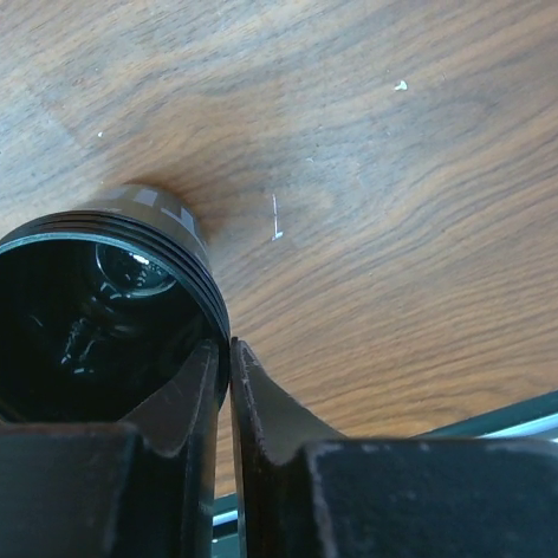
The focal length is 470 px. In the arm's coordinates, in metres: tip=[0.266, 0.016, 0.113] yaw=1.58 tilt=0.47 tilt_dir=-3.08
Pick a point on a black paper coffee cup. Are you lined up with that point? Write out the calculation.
Black paper coffee cup: pixel (78, 316)
Spot straight below the gripper: (223, 346)
Error right in the picture ≈ -0.064 m
Error up in the picture ≈ -0.012 m (measured parallel to the ground, though from here the point appears above the landing spot)
Picture right, in the arm's axes = (cos(yaw), sin(yaw)) = (cos(1.58), sin(1.58)) = (-0.009, 1.000)
Picture up, in the arm's axes = (-sin(yaw), cos(yaw)) = (-1.000, -0.009)
Move = error right × picture right + error up × picture up = -0.064 × (-0.009, 1.000) + (-0.012) × (-1.000, -0.009) = (0.013, -0.064) m
New position = tip + move = (0.266, 0.016) + (0.013, -0.064) = (0.279, -0.048) m
Length of the move = √(0.013² + (-0.064)²) = 0.065 m
Lined up (within 0.02 m)? 0.065 ≥ 0.02, so no
